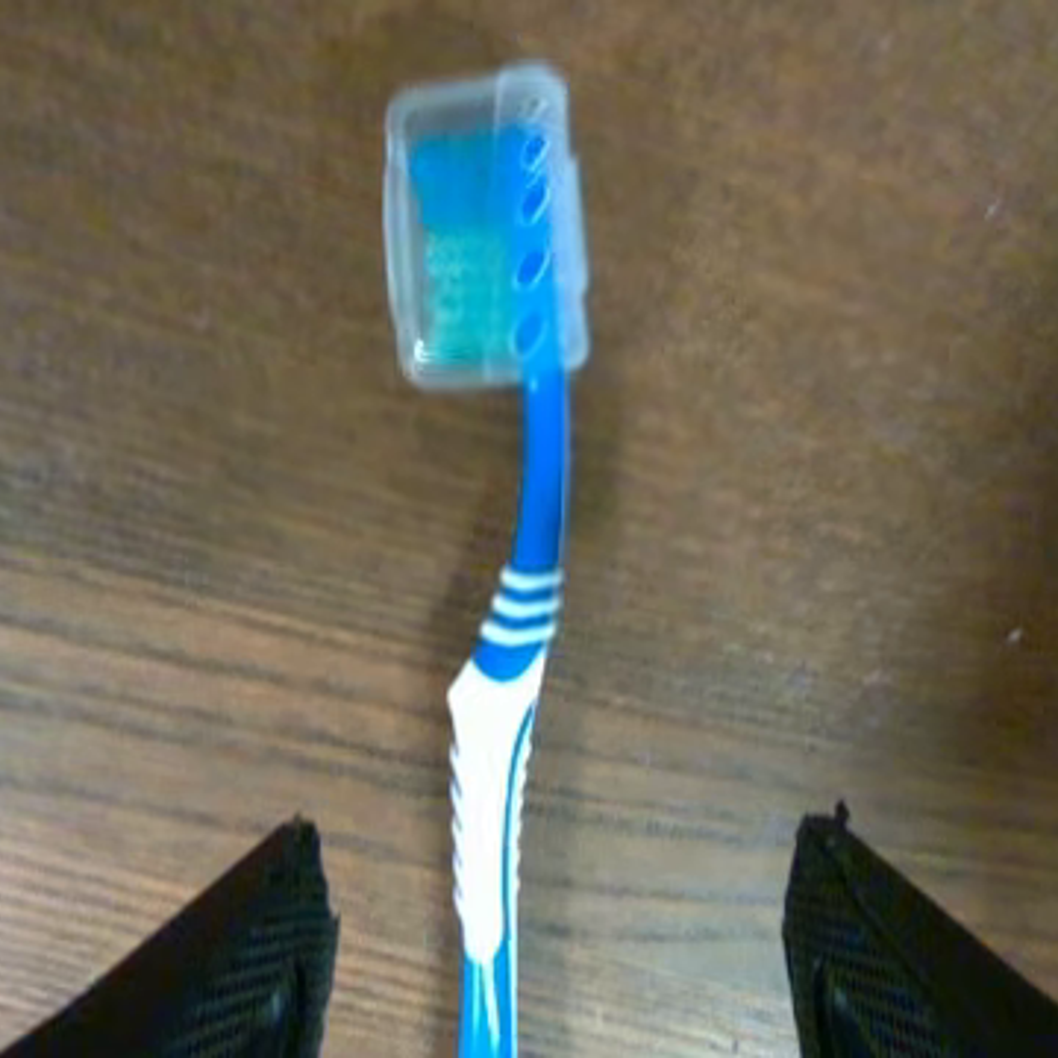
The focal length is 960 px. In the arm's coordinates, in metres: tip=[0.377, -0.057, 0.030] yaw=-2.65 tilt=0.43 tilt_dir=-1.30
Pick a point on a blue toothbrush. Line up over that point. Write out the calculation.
Blue toothbrush: pixel (501, 733)
Where the gripper would land: (531, 763)
Gap right in the picture ≈ -0.005 m
Gap up in the picture ≈ 0.004 m
Picture right, in the arm's axes = (cos(yaw), sin(yaw)) = (cos(-2.65), sin(-2.65)) = (-0.882, -0.472)
Picture up, in the arm's axes = (-sin(yaw), cos(yaw)) = (0.472, -0.882)
Move = gap right × picture right + gap up × picture up = -0.005 × (-0.882, -0.472) + 0.004 × (0.472, -0.882) = (0.006, -0.001) m
Target = tip + move = (0.377, -0.057) + (0.006, -0.001) = (0.383, -0.058) m
Length of the move = √(0.006² + (-0.001)²) = 0.006 m
Lined up before moving (within 0.02 m)? 0.006 < 0.02, so yes
